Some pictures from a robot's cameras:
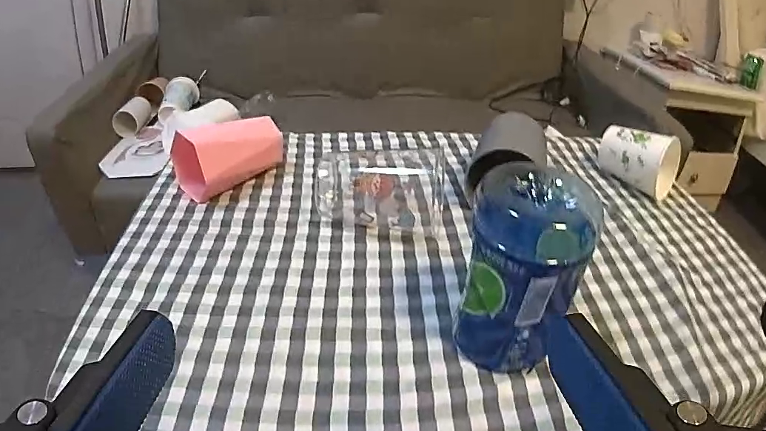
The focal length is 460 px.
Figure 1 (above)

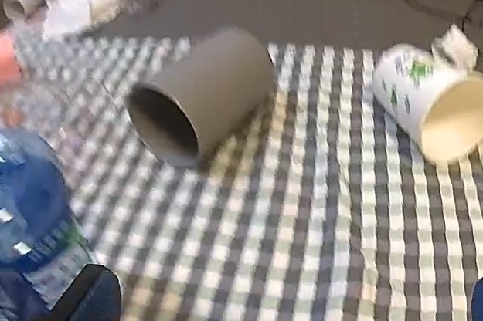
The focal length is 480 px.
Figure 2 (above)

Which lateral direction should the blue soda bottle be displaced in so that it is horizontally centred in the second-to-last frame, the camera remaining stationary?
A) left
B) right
A)
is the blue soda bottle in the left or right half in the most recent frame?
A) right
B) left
B)
